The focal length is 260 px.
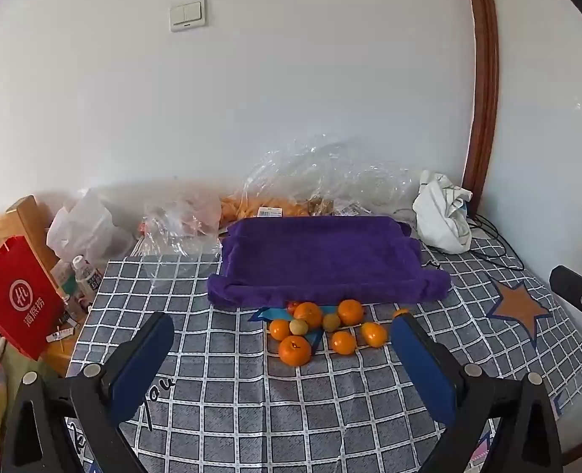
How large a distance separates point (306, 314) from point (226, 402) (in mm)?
164

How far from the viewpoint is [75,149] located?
537 mm

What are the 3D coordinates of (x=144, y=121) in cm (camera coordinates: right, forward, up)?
(-37.0, 53.9, 29.7)

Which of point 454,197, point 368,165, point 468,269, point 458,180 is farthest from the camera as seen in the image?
point 458,180

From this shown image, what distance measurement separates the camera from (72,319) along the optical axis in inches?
20.51

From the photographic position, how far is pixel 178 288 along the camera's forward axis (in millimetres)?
432

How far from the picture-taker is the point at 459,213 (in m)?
0.54

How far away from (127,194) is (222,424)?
0.66m

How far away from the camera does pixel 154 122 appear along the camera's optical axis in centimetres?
54.7

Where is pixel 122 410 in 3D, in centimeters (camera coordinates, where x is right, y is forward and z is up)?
(-5.1, 5.3, -5.3)

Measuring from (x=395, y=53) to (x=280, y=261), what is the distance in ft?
1.94

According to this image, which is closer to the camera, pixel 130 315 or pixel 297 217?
pixel 130 315

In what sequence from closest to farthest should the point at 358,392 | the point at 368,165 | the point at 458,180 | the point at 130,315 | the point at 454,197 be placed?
the point at 358,392 → the point at 130,315 → the point at 454,197 → the point at 368,165 → the point at 458,180

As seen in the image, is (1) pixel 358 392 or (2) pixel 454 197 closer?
(1) pixel 358 392

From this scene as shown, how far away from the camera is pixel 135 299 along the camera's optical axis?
402 millimetres

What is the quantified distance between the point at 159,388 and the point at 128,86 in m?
0.66

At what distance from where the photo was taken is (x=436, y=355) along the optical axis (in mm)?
73

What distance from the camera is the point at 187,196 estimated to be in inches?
22.07

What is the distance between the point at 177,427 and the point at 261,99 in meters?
0.65

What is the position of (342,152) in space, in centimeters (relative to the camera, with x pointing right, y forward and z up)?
(13.3, 62.7, 21.2)

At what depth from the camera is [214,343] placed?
337 mm

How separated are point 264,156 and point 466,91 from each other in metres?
0.64
